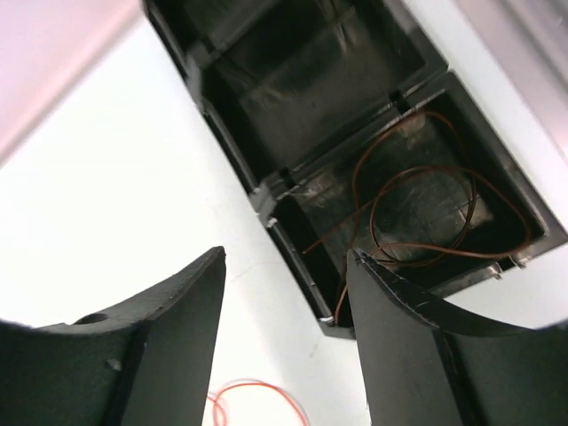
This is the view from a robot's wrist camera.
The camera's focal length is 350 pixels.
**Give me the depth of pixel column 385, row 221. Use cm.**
about 30.0 centimeters

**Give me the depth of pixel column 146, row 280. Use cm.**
about 39.9 centimeters

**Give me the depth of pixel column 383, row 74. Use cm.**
about 29.5 centimeters

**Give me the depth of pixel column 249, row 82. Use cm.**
about 31.8 centimeters

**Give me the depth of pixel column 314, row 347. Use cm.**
about 32.9 centimeters

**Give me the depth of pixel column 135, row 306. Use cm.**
about 8.4 centimeters

